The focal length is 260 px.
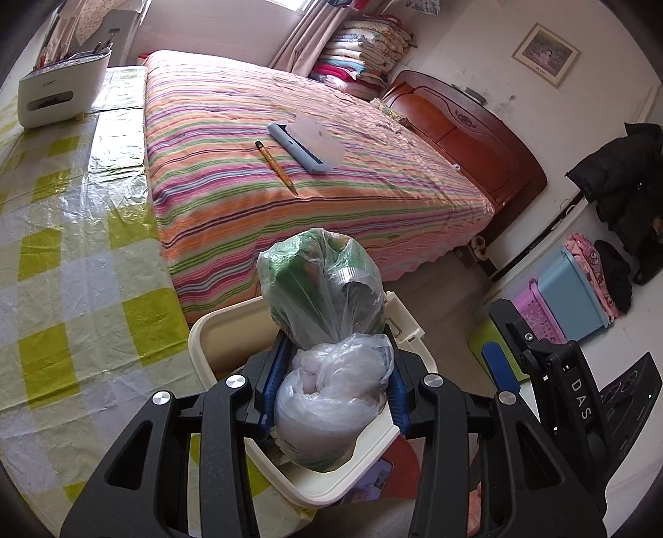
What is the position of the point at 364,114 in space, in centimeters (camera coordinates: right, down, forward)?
(18.1, -90.0, 125.7)

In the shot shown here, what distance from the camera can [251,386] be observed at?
7.6 cm

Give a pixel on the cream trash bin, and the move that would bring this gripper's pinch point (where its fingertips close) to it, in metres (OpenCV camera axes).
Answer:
[207, 331], offset (-0.093, 0.010, 0.041)

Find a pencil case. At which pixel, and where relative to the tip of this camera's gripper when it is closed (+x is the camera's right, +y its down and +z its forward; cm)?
(307, 143), offset (-4.6, -26.8, 28.9)

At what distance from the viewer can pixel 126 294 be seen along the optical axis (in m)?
0.152

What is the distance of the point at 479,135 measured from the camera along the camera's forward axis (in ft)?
5.306

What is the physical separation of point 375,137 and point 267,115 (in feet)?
1.725

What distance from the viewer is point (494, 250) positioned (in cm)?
179.3

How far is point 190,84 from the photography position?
474mm

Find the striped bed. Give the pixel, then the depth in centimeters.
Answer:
[290, 166], 38.1 centimeters

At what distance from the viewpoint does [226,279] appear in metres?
0.293

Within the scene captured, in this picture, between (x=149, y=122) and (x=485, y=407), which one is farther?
(x=149, y=122)

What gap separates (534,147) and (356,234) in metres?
2.013

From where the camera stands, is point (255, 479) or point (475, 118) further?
point (475, 118)

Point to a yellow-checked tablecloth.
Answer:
[62,269]

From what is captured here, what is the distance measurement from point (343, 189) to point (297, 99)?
61.0 centimetres

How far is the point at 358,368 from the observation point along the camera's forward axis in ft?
0.272

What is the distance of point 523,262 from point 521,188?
0.703 metres

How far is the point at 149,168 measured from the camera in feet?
0.900

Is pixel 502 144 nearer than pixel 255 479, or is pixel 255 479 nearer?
pixel 255 479

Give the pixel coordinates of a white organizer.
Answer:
(54, 95)

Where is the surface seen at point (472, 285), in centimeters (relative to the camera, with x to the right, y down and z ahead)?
(98.9, 9.9, 162.1)
